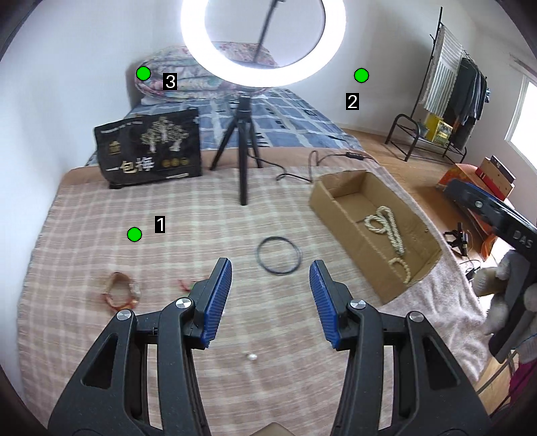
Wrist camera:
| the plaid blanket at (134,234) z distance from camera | 11.6 inches |
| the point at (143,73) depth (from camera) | 26.7 inches |
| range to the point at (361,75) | 55.8 inches |
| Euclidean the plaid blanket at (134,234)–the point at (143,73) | 34.3 inches |
